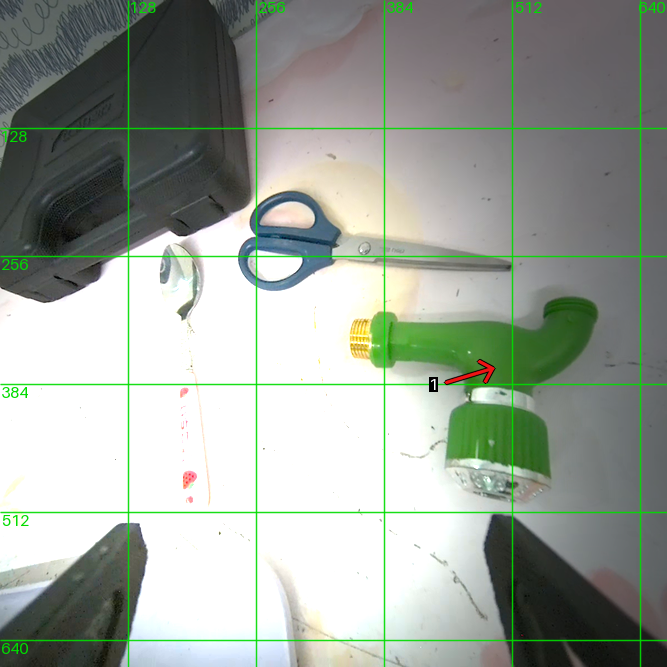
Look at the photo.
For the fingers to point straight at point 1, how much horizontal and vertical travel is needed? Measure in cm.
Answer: 7.7 centimetres to the right, then 0.2 centimetres up.
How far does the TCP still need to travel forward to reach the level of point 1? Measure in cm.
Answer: 7.4 centimetres.
